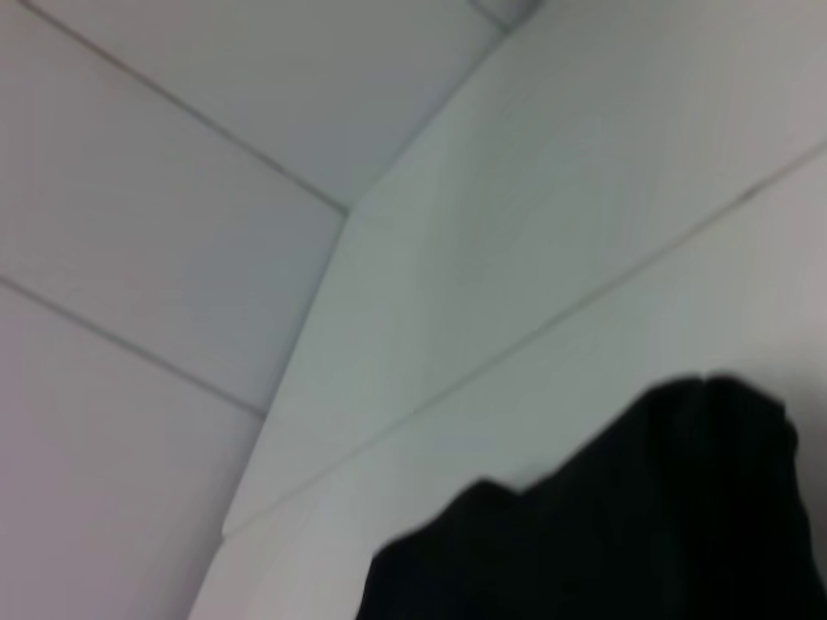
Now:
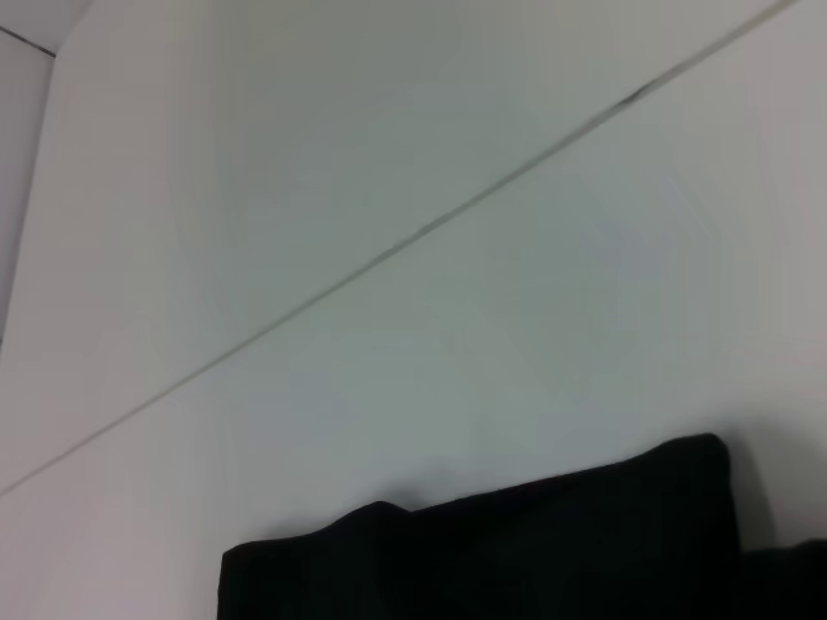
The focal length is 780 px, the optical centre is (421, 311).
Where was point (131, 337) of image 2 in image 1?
[358, 407]
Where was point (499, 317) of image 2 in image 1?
[623, 360]
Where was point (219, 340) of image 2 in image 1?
[420, 401]
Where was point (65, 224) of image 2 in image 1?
[330, 330]
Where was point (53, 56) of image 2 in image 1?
[346, 213]
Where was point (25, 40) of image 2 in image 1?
[328, 199]
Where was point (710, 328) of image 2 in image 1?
[772, 350]
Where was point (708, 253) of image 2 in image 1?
[780, 296]
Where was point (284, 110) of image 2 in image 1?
[499, 231]
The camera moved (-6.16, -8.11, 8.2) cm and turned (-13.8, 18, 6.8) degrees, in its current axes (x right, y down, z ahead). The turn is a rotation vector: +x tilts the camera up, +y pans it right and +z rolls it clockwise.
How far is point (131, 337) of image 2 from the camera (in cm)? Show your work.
In image 1: (358, 407)
Lens distortion: small
Without the rotation = (358, 407) rotated by (13.8, -18, -6.8) degrees = (97, 240)
Disparity in y = 240 − 337 = -97 px
Pixels from centre = 240 − 311 = -71 px
Depth = (focal length × move down − pixels from centre × move ahead) ÷ disparity = (780 × (-8.11) − (-71) × 8.2) ÷ (-97) = (-6325.8 − (-582.2)) ÷ (-97) = -5743.6 ÷ (-97) = 59.2 cm
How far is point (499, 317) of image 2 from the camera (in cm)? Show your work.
In image 1: (623, 360)
Lens distortion: small
Without the rotation = (623, 360) rotated by (13.8, -18, -6.8) degrees = (367, 161)
Disparity in y = 161 − 317 = -156 px
Pixels from centre = 161 − 311 = -150 px
Depth = (focal length × move down − pixels from centre × move ahead) ÷ disparity = (780 × (-8.11) − (-150) × 8.2) ÷ (-156) = (-6325.8 − (-1230)) ÷ (-156) = -5095.8 ÷ (-156) = 32.7 cm
